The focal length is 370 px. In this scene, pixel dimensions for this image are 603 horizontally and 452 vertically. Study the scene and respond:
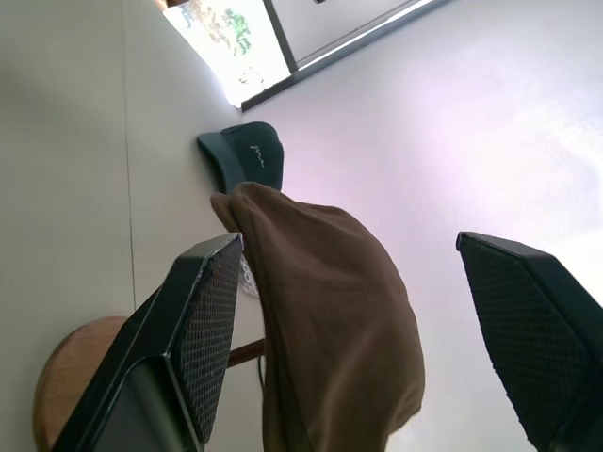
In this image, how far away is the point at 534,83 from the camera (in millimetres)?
783

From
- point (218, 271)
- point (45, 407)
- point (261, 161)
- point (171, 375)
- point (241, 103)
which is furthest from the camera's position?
point (241, 103)

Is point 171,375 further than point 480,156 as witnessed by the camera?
No

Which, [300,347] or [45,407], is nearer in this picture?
[300,347]

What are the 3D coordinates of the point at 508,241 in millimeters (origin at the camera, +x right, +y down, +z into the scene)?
(49, 4, 86)

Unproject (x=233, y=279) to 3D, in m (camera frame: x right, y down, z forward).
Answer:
(-0.016, 0.014, 0.097)

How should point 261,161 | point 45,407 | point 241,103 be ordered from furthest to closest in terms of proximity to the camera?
point 241,103 → point 261,161 → point 45,407

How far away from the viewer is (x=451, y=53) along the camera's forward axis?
86.0 centimetres

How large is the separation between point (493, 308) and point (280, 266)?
3.06 inches

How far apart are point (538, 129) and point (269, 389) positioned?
0.847 metres

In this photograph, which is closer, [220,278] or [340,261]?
[220,278]

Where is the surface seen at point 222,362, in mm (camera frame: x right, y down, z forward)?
(-17, 32, 87)

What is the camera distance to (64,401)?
0.260m

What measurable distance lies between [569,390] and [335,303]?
0.299 ft

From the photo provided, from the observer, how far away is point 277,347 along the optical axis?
0.135 m

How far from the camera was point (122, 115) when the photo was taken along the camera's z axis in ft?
1.531

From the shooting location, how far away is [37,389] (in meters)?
0.251

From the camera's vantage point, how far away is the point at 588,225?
0.683m

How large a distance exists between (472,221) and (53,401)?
0.737m

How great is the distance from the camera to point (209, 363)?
76 millimetres

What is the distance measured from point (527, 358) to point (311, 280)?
0.085 m

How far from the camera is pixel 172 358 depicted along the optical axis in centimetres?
6.0

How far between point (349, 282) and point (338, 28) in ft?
3.272
